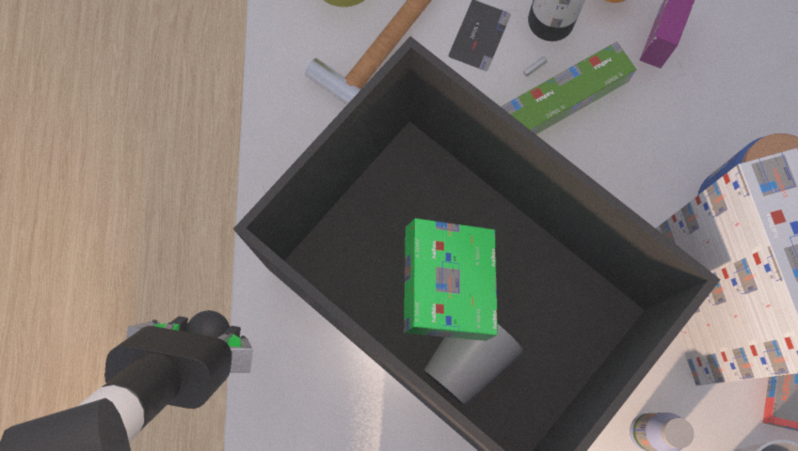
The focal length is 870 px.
* **lens-to-cup seen at (470, 364) distance (m):** 0.93
* **lens-to-hammer seen at (369, 57) distance (m):** 1.07
* **nearer the camera, pixel (308, 76) or the box seen at (749, 268):** box seen at (749, 268)
* **distance camera to pixel (687, 209) (m):** 0.89
* **3D dist the box seen at (749, 268) to the hammer seen at (369, 57) (m):** 0.52
* **less depth (pixel (458, 299) vs pixel (499, 244)):** pixel (458, 299)
* **viewer distance to pixel (537, 249) (m):** 1.04
